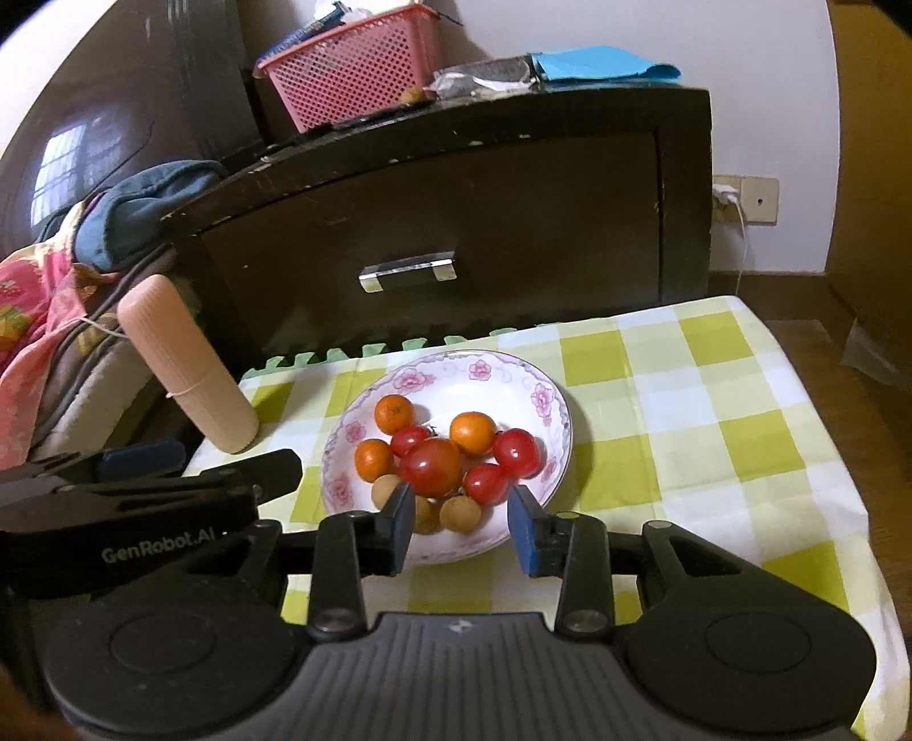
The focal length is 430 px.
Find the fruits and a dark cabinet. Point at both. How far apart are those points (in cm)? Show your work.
Fruits: at (444, 456), depth ≈ 26.9 cm
Dark cabinet: at (513, 228), depth ≈ 33.2 cm
Offset across the image ≈ 18.5 cm
Depth offset = 33.2 - 26.9 = 6.3 cm
Straight-line distance = √(offset across the image² + depth offset²) = √(18.5² + 6.3²) = 19.5 cm
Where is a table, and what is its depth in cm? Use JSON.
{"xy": [712, 411], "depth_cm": 27.4}
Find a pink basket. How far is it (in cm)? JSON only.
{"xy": [353, 74], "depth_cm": 42.7}
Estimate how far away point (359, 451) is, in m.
0.299
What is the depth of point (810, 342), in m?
0.646
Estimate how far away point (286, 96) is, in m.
0.454
